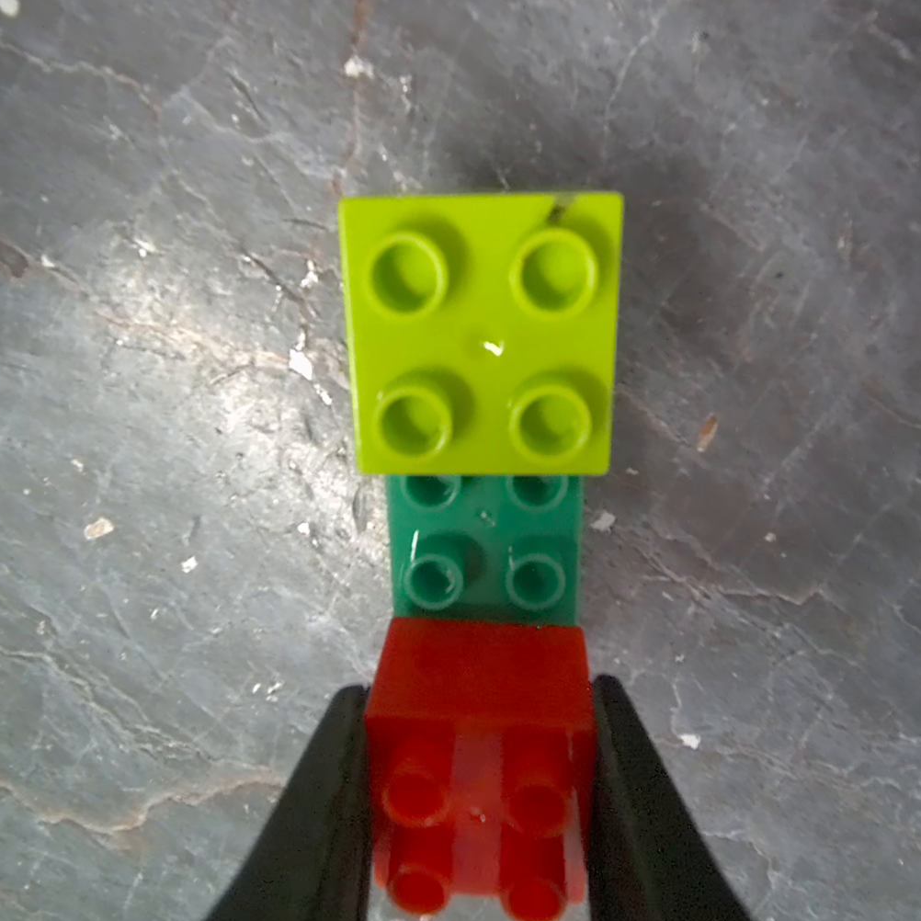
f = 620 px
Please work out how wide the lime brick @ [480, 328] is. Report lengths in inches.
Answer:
1.3 in
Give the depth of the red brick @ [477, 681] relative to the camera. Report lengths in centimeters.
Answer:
8.6 cm
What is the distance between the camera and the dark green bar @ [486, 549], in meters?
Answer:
0.094 m
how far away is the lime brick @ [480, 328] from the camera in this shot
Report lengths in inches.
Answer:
3.1 in
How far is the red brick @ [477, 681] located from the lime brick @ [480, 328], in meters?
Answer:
0.046 m
